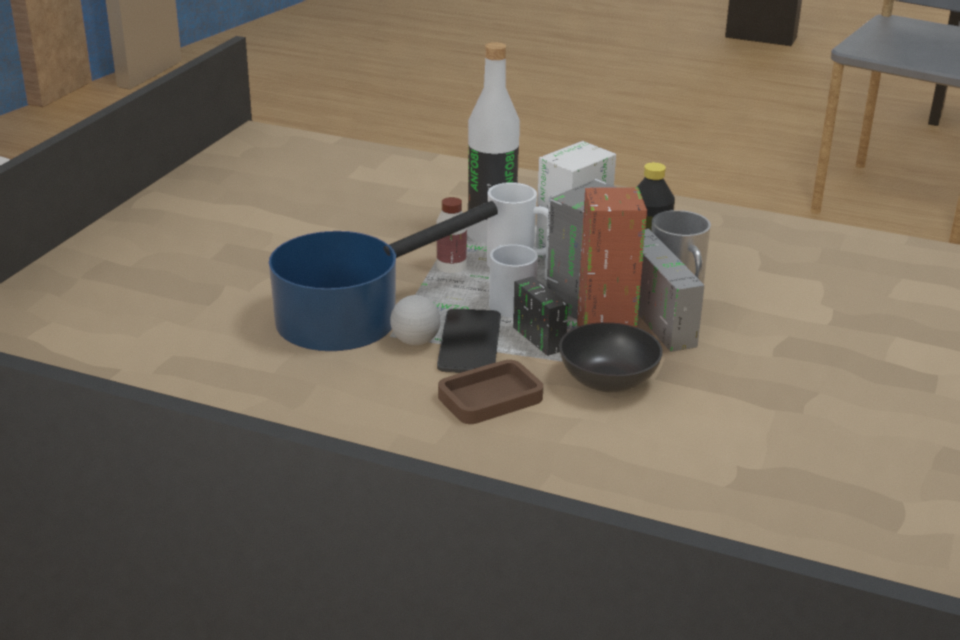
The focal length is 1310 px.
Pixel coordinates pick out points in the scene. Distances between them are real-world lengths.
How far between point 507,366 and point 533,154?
2352 mm

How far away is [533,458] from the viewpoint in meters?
1.53

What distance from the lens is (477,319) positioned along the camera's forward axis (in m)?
1.79

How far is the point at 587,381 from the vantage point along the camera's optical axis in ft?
5.33

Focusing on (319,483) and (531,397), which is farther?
(531,397)

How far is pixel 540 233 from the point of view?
195.3 cm

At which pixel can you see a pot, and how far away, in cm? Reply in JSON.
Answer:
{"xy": [346, 266], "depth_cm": 185.2}

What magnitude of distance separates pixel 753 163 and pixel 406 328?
2444mm

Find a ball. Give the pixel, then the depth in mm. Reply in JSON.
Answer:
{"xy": [415, 320], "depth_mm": 1706}

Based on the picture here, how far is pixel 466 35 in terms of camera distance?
16.186ft

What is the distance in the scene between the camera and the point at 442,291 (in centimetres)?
187.8

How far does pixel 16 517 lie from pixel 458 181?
3.461 ft

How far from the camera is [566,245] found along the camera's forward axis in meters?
1.78

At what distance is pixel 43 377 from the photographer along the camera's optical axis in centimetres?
124.1

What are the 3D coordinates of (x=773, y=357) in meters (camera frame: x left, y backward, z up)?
(-0.389, -1.735, -0.050)

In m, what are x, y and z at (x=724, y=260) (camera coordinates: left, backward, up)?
(-0.368, -1.974, 0.090)

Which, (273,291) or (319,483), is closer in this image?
(319,483)

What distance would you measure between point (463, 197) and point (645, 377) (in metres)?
0.64

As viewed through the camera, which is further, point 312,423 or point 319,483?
point 312,423
